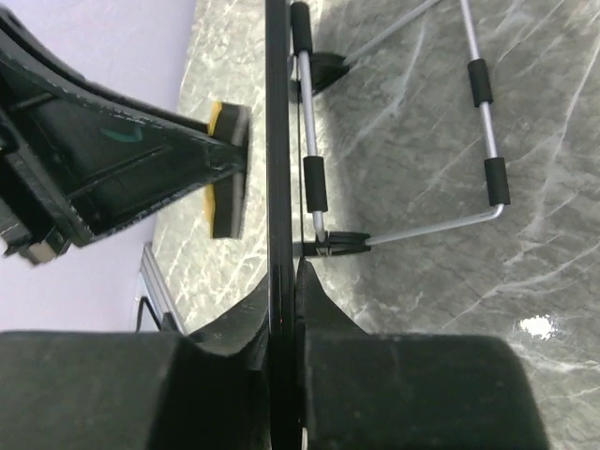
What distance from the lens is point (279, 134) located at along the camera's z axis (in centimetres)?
9.4

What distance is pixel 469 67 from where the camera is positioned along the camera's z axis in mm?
220

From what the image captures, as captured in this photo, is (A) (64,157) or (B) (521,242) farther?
(B) (521,242)

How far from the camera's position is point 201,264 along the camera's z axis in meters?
0.55

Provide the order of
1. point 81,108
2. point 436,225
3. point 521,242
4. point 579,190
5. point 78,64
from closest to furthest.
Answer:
1. point 81,108
2. point 579,190
3. point 521,242
4. point 436,225
5. point 78,64

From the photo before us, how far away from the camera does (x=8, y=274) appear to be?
662mm

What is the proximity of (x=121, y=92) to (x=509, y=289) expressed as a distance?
0.64 metres

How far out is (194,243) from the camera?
0.57 metres

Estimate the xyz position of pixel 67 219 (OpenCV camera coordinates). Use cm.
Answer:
(-10.5, -0.2, 16.0)

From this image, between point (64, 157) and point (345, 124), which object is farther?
point (345, 124)

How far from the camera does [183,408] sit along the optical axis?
33 millimetres

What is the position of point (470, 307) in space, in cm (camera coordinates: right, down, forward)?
(9.9, 5.1, 22.3)

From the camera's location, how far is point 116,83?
0.60 meters

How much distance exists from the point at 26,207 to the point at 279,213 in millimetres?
124

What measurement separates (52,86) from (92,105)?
0.01 metres

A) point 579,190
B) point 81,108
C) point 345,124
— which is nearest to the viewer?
point 81,108

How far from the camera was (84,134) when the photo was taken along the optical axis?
16.0 centimetres

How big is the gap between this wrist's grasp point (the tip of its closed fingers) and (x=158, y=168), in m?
0.08

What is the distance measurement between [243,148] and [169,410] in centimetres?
16.4

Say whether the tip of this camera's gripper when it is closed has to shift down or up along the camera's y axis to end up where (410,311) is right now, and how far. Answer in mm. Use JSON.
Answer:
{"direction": "down", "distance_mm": 43}

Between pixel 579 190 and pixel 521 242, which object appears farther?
pixel 521 242

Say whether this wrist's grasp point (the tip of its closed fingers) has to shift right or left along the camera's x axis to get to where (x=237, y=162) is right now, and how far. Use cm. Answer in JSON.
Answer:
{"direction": "left", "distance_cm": 3.0}

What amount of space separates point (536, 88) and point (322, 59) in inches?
6.48

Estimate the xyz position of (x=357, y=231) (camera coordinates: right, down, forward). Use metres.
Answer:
(0.040, 0.006, 0.297)

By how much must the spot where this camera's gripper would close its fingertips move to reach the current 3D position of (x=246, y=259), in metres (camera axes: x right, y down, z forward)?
(-0.068, 0.025, 0.292)

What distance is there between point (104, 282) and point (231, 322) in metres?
0.82

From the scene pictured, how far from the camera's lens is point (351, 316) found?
30.2 cm
